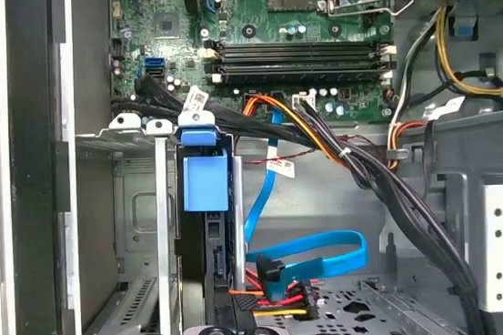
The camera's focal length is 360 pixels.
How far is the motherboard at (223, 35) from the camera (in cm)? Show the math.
Physical span ≈ 24.3 cm
Endpoints: (112, 35), (391, 35)
Span in pixels = 391 − 112 = 279 px
Distance = focal length × physical span ÷ span in pixels = 360 × 24.3 ÷ 279 = 31.4 cm
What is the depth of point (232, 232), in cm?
18.6
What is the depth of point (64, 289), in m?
0.163
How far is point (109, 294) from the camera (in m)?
0.287
